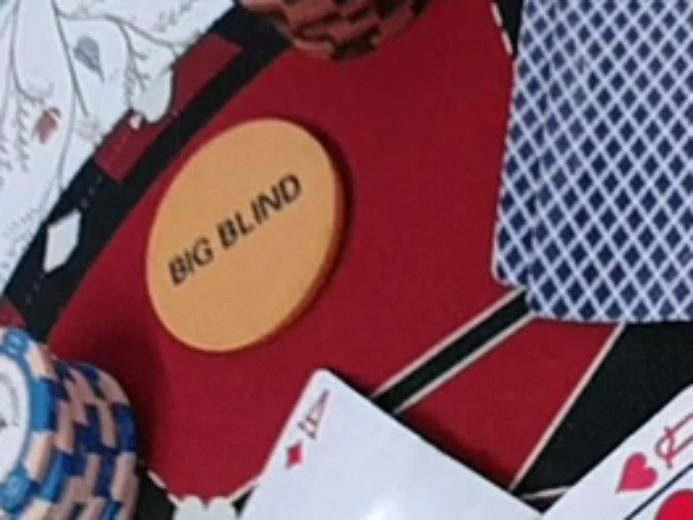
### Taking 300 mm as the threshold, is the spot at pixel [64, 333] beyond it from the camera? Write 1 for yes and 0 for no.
0

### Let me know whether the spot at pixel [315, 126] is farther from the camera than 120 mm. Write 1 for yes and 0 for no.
1

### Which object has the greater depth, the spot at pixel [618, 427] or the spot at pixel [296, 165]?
spot at pixel [296, 165]

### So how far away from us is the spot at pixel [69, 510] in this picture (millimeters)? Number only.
168

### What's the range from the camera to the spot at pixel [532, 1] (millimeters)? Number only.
155

